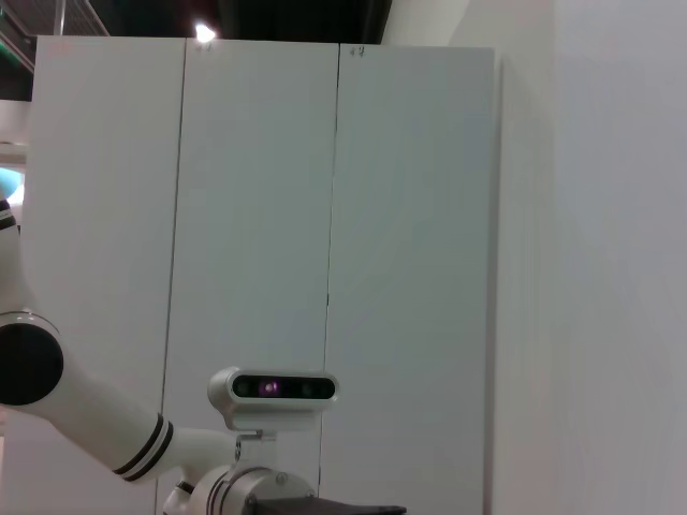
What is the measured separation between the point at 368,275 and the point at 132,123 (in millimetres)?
591

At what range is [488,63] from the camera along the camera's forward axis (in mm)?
1322

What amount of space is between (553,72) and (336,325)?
0.635 meters

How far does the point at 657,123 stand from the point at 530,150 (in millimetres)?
406

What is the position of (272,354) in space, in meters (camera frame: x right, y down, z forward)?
(-0.162, 0.195, 1.342)

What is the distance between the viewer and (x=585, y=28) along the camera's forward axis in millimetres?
869

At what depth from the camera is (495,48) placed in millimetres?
1318

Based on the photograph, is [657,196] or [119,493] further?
[119,493]

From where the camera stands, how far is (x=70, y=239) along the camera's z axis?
1380 mm

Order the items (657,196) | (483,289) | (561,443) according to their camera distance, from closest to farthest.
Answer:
1. (657,196)
2. (561,443)
3. (483,289)

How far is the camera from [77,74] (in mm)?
1393

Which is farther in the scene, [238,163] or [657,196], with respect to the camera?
[238,163]

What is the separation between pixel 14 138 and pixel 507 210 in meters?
3.680

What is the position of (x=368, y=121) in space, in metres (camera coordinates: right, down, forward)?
(0.037, -0.285, 1.337)

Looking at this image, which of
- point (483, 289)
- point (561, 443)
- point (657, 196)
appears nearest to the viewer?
point (657, 196)

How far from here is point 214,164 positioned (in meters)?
1.361

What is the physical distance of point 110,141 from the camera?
1381 mm

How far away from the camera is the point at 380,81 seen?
1.338m

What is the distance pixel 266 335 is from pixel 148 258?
0.297 m

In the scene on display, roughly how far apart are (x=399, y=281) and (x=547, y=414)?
433 mm

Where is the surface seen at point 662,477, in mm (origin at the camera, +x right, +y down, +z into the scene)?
(323, 226, 678)

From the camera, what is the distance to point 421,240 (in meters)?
1.320

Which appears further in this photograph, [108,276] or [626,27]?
[108,276]
